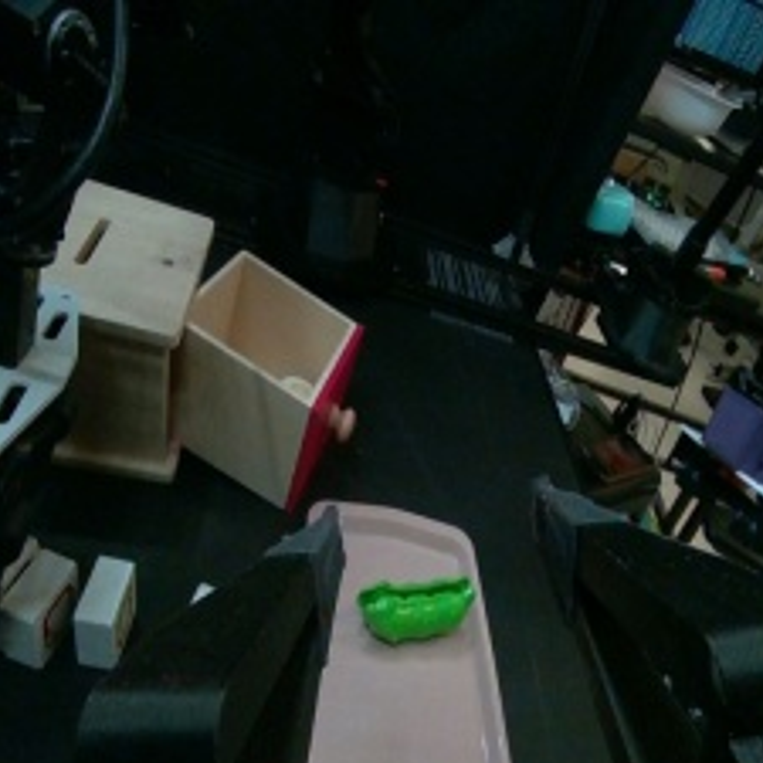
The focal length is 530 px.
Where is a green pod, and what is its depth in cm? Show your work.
Position in the image: (418, 608)
Endpoints: (366, 616), (470, 605)
Apparent span = sqrt((470 - 366)^2 + (616 - 605)^2) = 105 px
Actual span: about 8.1 cm
Depth = focal length * actual span / apparent span = 530 * 8.1 / 105 = 40.9 cm
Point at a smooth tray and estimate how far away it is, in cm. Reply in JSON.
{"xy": [405, 730], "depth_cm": 36.3}
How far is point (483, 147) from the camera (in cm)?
81.9
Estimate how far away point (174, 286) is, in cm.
39.4
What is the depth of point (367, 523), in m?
0.458
